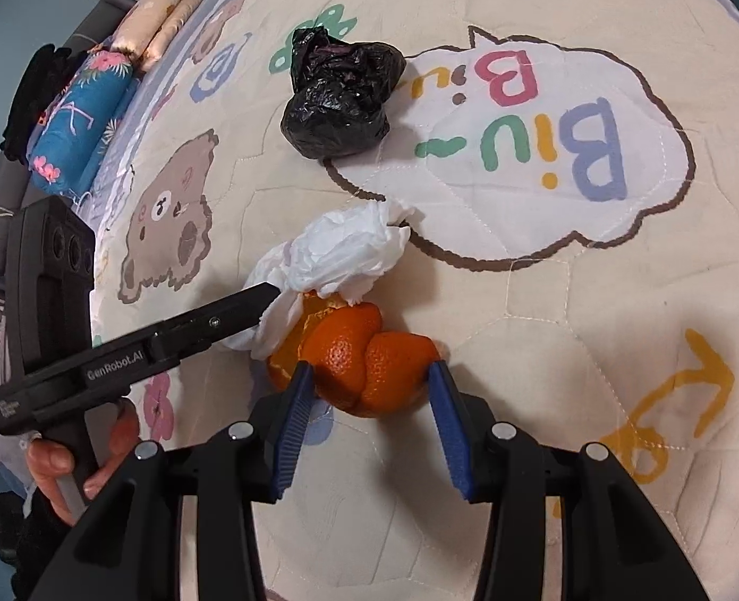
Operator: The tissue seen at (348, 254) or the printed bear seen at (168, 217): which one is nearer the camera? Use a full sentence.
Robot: Looking at the tissue seen at (348, 254) and the printed bear seen at (168, 217), what sits nearer the lens is the tissue.
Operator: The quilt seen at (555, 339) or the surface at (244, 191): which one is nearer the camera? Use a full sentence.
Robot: Looking at the quilt seen at (555, 339) and the surface at (244, 191), what sits nearer the lens is the quilt seen at (555, 339).
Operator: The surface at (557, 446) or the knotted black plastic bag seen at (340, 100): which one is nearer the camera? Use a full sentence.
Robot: Looking at the surface at (557, 446) and the knotted black plastic bag seen at (340, 100), what sits nearer the lens is the surface at (557, 446).
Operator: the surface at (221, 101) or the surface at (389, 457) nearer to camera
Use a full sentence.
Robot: Checking the surface at (221, 101) against the surface at (389, 457), the one with less depth is the surface at (389, 457).
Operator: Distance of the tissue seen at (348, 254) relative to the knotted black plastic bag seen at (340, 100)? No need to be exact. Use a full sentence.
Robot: The vector from the knotted black plastic bag seen at (340, 100) to the tissue seen at (348, 254) has a length of 7 centimetres.
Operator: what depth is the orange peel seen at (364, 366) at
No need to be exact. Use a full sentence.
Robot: The orange peel seen at (364, 366) appears at a camera distance of 12 centimetres.
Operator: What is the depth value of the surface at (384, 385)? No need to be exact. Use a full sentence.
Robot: In this image, the depth of the surface at (384, 385) is roughly 12 centimetres.
